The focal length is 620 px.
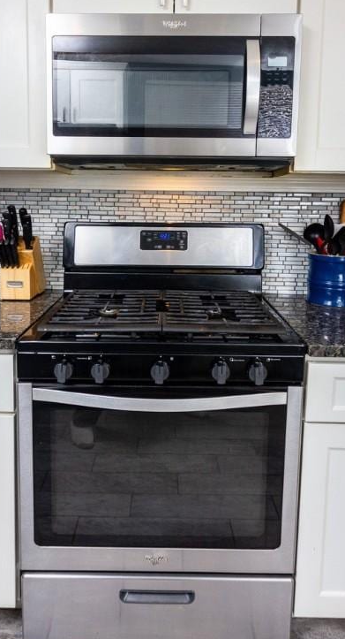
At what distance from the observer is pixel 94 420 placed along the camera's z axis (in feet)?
5.31

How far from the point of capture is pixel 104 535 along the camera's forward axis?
168cm

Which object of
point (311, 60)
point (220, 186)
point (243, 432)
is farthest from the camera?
point (220, 186)

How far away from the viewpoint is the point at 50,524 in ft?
5.48

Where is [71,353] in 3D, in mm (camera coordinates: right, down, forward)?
(-259, 85, 1583)

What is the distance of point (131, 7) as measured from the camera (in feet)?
6.21

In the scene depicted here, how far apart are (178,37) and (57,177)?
0.68 metres

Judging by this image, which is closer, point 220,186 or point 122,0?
point 122,0

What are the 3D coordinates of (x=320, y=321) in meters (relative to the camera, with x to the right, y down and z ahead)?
(0.45, 0.01, 1.90)

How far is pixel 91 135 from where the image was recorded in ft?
6.16

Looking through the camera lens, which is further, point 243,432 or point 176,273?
point 176,273

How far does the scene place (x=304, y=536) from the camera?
1693 millimetres

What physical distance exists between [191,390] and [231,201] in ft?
3.11

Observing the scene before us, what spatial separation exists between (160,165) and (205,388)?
2.64ft

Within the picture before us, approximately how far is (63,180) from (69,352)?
3.01 feet

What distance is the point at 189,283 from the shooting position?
88.1 inches

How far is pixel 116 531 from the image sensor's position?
1.68 meters

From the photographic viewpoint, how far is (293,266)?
7.70ft

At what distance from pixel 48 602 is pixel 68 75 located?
59.3 inches

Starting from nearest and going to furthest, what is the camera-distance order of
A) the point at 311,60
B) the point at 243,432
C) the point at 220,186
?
the point at 243,432 → the point at 311,60 → the point at 220,186

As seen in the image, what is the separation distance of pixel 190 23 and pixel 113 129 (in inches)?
15.1

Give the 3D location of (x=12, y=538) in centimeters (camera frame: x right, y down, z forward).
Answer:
(-44, 60, 170)
